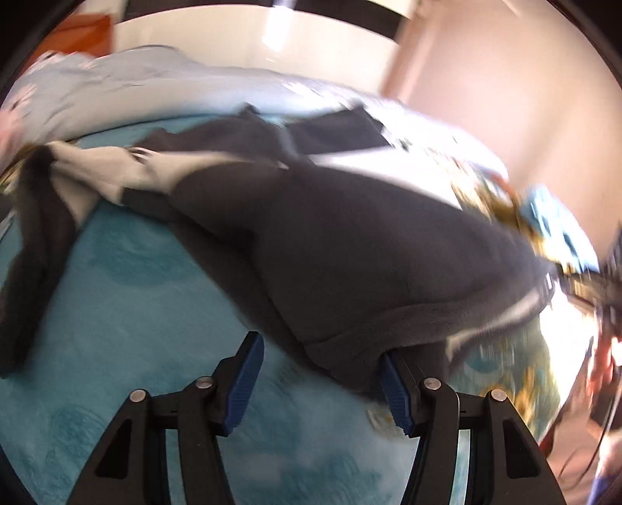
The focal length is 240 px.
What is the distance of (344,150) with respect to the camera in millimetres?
278

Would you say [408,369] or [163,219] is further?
[163,219]

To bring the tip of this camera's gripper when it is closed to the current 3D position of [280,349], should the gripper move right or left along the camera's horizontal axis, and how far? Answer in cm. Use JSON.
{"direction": "left", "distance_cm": 2.1}

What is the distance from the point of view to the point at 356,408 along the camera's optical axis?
0.417 ft

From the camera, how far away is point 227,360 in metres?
0.09

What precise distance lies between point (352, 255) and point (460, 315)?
0.06 meters

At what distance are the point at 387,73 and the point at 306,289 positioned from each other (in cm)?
210.1

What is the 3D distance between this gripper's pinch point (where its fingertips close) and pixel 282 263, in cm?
4.5

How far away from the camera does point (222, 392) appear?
70 mm

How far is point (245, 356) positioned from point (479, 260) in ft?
0.44

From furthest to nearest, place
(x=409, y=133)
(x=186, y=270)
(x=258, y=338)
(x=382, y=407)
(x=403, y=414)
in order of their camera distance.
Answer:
(x=409, y=133) > (x=186, y=270) > (x=382, y=407) > (x=258, y=338) > (x=403, y=414)

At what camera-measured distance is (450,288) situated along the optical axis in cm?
10.7

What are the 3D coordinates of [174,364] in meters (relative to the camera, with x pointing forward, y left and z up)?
(0.113, 0.081, -0.054)

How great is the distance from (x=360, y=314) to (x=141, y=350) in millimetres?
130

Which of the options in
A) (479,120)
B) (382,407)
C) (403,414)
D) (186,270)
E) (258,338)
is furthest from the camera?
(479,120)

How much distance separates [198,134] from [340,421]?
34.6 cm

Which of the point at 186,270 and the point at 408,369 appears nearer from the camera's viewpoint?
the point at 408,369

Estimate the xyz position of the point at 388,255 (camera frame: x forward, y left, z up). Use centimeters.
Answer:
(11.4, -3.6, 0.8)

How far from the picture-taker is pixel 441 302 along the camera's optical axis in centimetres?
10.5

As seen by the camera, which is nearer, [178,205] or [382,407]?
[382,407]

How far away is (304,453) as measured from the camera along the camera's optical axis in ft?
0.34

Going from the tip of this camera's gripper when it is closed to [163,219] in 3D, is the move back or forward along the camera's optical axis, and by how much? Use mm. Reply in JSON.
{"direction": "forward", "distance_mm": 45}

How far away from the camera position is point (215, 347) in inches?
5.07

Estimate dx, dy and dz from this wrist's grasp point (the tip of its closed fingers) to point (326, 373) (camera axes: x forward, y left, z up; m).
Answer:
(0.008, -0.007, -0.028)

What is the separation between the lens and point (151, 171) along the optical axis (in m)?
0.16

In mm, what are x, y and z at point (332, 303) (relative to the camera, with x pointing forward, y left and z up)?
(122, -9, -16)

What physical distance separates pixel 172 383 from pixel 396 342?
121 millimetres
